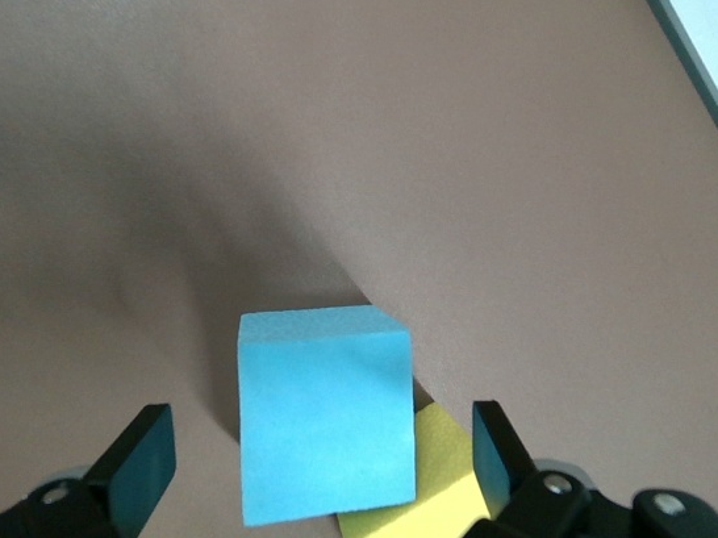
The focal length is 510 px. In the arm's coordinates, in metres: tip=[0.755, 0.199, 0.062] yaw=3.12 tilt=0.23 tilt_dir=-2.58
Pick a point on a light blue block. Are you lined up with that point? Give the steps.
Light blue block: at (322, 413)
Spot straight below the gripper: (322, 404)
Error right in the picture ≈ 0.000 m
Error up in the picture ≈ -0.003 m
Picture right, in the arm's axes = (cos(yaw), sin(yaw)) = (cos(3.12), sin(3.12)) = (-1.000, 0.022)
Picture up, in the arm's axes = (-sin(yaw), cos(yaw)) = (-0.022, -1.000)
Move = error right × picture right + error up × picture up = 0.000 × (-1.000, 0.022) + (-0.003) × (-0.022, -1.000) = (0.000, 0.003) m
New position = tip + move = (0.755, 0.199) + (0.000, 0.003) = (0.755, 0.202) m
Distance to move = √(0.000² + 0.003²) = 0.003 m
Lined up (within 0.02 m)? 0.003 < 0.02, so yes
